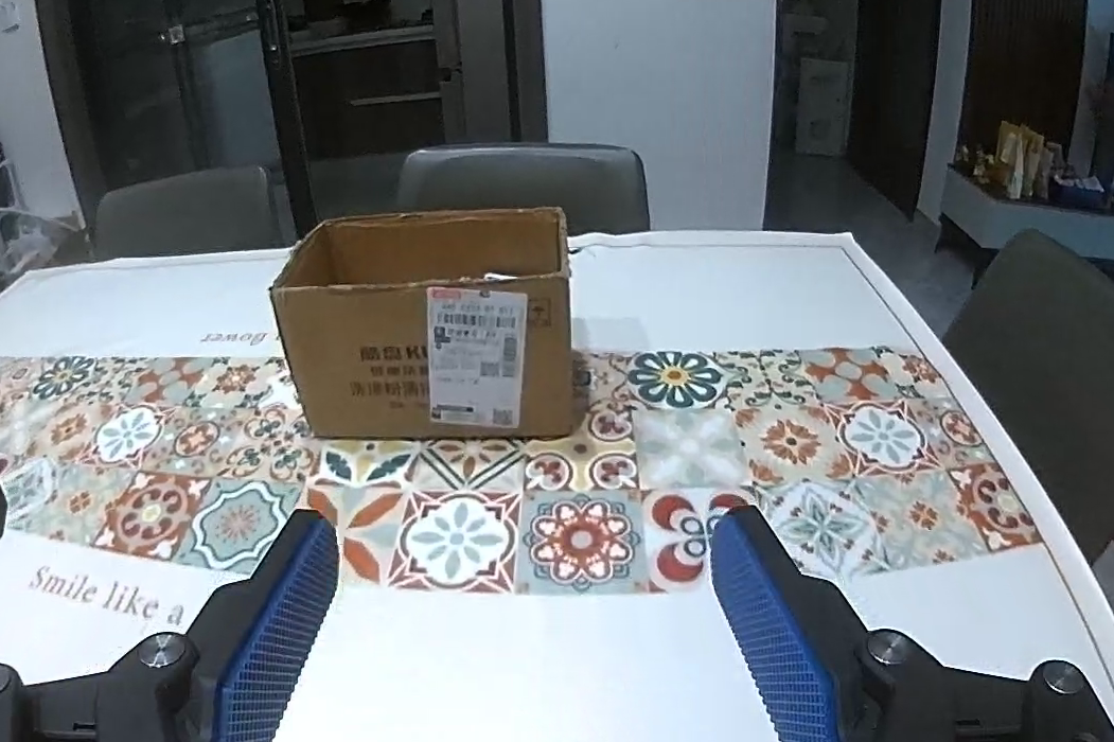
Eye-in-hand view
> is the box @ <416, 327> over 50 centimetres wide
Options: Yes | No
No
> What's the distance from my viewpoint to the box @ <416, 327>?
Options: 48.6 centimetres | 22.8 centimetres
48.6 centimetres
